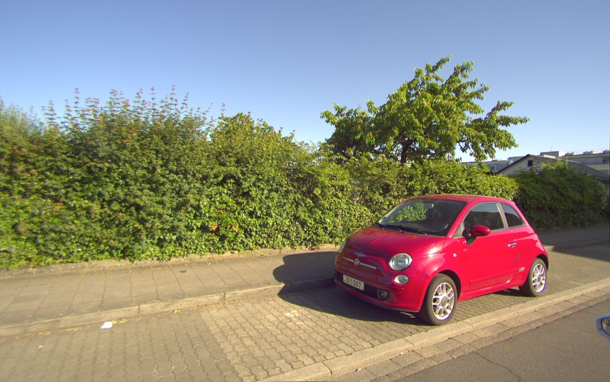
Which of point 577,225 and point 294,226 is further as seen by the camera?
point 577,225

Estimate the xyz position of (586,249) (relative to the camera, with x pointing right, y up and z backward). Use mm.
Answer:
(7538, -1459, -8446)

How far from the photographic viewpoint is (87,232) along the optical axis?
16.6 ft

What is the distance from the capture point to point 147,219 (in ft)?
17.5

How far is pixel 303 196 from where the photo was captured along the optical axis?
7197mm

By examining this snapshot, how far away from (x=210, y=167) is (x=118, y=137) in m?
1.55

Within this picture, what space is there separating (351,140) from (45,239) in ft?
31.3

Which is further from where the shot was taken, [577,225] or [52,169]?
[577,225]

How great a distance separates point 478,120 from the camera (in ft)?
34.6

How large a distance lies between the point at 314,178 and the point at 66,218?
465 centimetres

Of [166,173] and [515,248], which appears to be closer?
[515,248]

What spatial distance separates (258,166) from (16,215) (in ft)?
12.7

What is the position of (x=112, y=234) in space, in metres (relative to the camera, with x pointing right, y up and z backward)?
(-3.18, -0.65, -5.10)

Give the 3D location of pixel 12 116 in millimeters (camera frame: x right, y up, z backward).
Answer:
(-4562, 1142, -4848)

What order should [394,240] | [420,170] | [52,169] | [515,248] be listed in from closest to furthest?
[394,240] < [515,248] < [52,169] < [420,170]

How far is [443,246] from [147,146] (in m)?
4.79

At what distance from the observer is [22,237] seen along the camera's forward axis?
4682 mm

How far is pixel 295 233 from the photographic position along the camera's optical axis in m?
6.99

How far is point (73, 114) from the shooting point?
516cm

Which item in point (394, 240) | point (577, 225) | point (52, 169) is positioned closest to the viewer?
point (394, 240)

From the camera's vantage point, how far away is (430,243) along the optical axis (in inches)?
145

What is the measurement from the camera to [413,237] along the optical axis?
3.73 m

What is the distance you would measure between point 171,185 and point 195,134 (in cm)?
97
